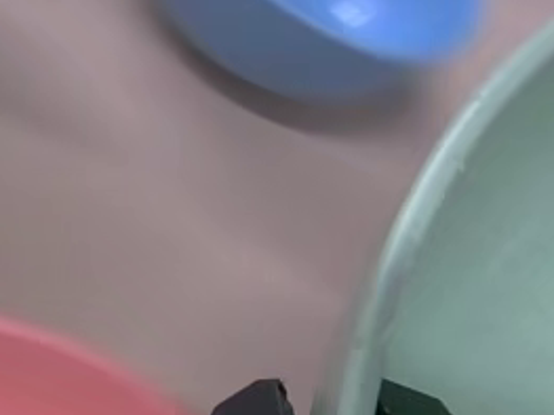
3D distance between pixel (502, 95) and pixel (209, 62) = 23.1 centimetres
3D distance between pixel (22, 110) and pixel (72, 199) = 3.1 centimetres
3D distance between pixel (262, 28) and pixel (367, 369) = 18.4 centimetres
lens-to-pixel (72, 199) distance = 24.3 centimetres
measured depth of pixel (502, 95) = 7.6 centimetres
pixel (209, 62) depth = 30.0 centimetres
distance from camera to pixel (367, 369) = 7.0 centimetres
